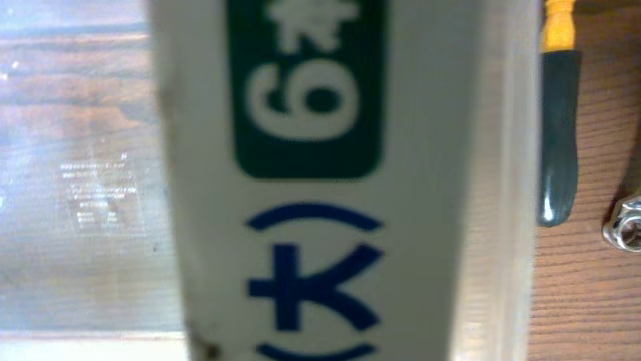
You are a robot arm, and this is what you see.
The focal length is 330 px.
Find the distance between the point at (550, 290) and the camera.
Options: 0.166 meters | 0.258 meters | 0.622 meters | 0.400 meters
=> 0.166 meters
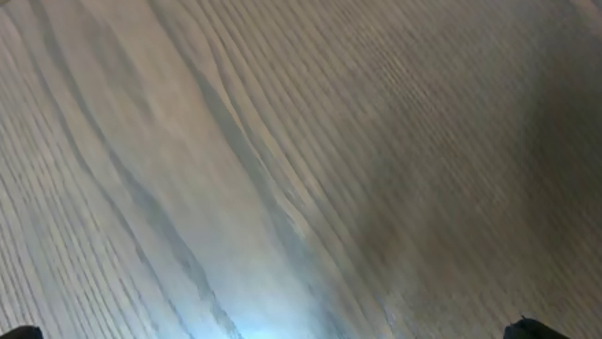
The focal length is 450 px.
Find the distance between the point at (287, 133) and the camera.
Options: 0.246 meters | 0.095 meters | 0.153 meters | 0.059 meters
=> 0.246 meters
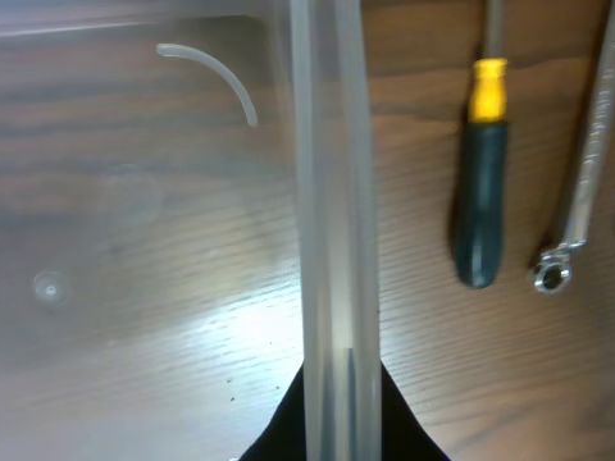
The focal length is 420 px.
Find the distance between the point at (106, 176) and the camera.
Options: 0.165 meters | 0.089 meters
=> 0.165 meters
